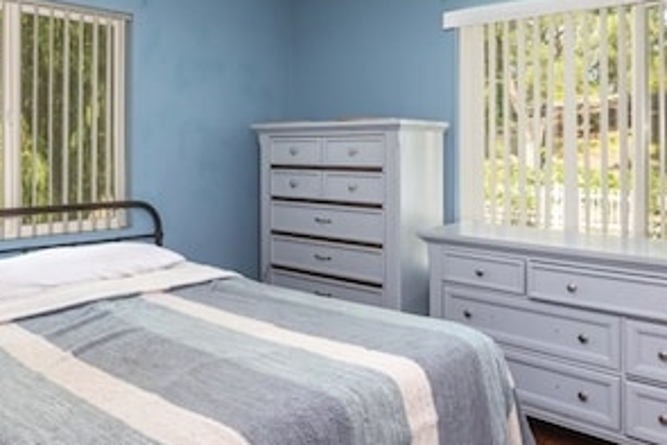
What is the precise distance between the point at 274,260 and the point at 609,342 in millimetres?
2044

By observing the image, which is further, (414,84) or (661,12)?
(414,84)

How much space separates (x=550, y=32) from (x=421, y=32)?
0.80m

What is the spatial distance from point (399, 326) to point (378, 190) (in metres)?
1.38

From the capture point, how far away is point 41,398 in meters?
1.75

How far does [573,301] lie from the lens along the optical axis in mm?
2889

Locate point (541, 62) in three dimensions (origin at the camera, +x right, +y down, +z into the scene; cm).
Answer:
(112, -87, 348)

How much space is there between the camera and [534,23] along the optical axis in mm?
3466

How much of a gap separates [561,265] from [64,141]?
2579 millimetres

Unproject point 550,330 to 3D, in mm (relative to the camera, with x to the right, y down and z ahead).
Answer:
(949, 462, 2986)

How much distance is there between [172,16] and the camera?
3.84 m

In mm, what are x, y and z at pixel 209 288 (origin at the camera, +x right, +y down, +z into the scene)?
(-562, 282, 2956)

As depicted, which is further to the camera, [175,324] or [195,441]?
[175,324]

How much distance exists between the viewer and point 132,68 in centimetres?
365

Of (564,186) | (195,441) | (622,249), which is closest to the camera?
(195,441)

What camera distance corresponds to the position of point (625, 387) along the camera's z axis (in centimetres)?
279

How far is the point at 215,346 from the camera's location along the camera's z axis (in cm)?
213

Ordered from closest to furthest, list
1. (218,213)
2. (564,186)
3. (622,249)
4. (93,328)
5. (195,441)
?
1. (195,441)
2. (93,328)
3. (622,249)
4. (564,186)
5. (218,213)

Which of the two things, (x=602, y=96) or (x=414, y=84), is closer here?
(x=602, y=96)

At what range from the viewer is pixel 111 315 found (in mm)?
2492

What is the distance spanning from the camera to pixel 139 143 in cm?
373

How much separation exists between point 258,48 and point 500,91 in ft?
5.62

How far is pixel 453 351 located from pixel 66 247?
2.07 meters
